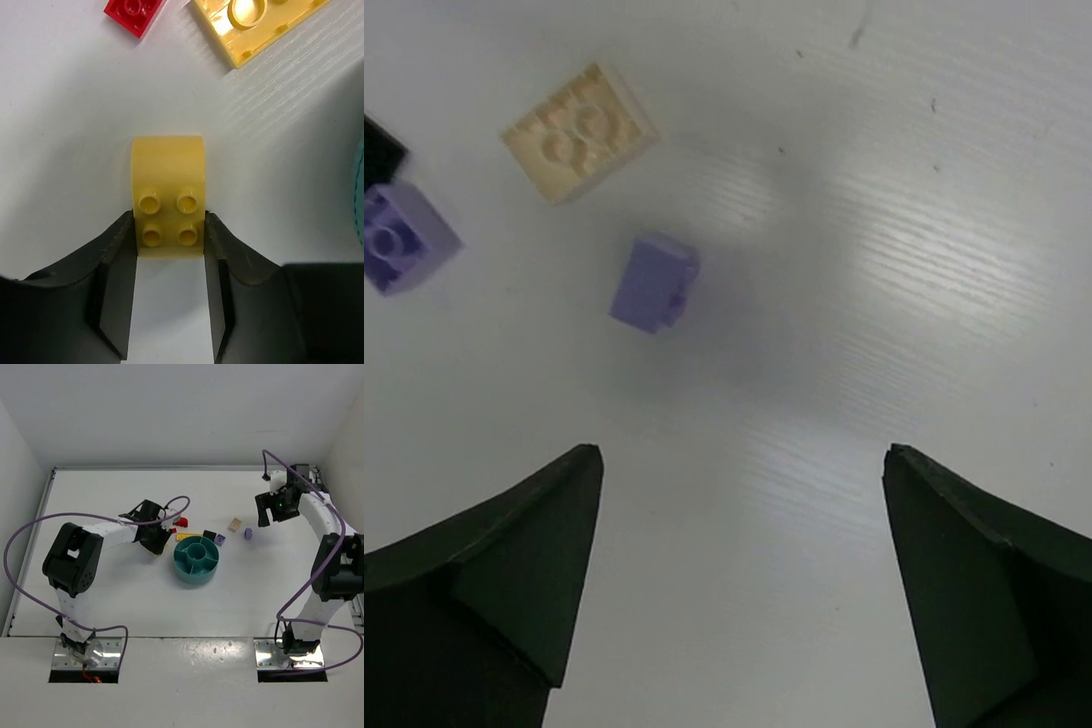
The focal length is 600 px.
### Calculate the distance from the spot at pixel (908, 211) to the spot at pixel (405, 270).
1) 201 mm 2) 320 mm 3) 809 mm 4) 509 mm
1) 201 mm

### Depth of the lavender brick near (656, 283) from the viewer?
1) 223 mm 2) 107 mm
1) 223 mm

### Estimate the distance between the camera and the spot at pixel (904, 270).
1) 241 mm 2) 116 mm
1) 241 mm

